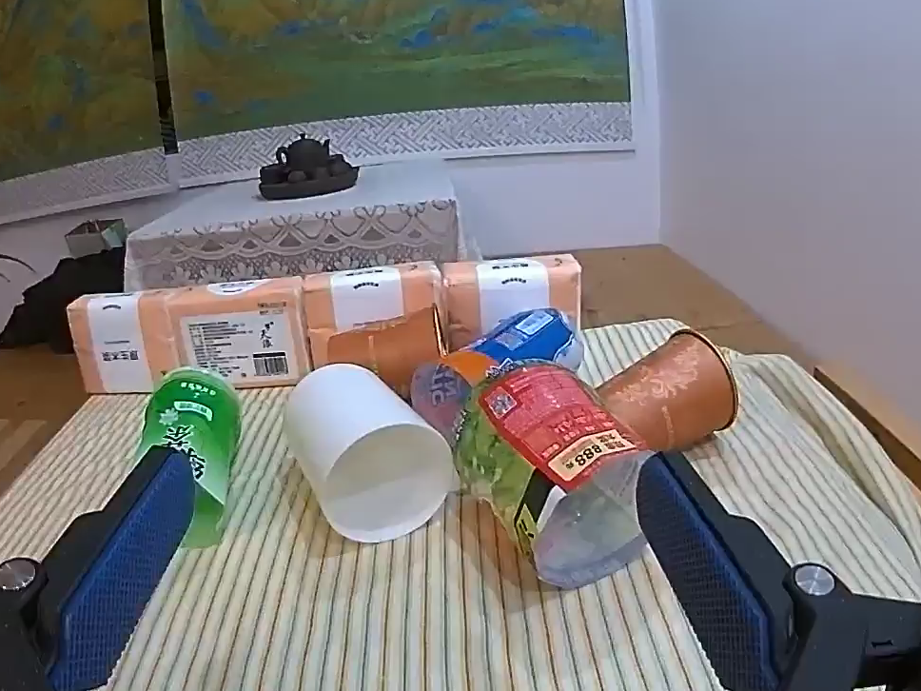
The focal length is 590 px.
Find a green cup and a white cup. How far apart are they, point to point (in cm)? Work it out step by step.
Green cup: at (196, 408), depth ≈ 34.2 cm
White cup: at (375, 463), depth ≈ 29.8 cm
Offset in the image plane ≈ 11.6 cm
Depth offset = 34.2 - 29.8 = 4.4 cm
Total distance = √(offset in the image plane² + depth offset²) = √(11.6² + 4.4²) = 12.4 cm
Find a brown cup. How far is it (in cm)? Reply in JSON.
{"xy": [676, 395], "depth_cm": 31.8}
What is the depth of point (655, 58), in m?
1.686
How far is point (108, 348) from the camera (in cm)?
47.7
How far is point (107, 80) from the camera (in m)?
1.699
